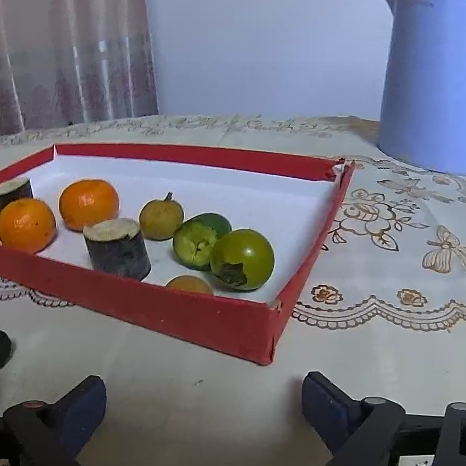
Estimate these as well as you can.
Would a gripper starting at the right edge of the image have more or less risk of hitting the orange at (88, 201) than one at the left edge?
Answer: less
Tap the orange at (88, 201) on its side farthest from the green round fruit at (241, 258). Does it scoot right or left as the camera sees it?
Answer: right
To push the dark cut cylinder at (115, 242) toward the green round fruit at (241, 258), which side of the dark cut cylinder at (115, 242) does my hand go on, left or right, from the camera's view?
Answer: left
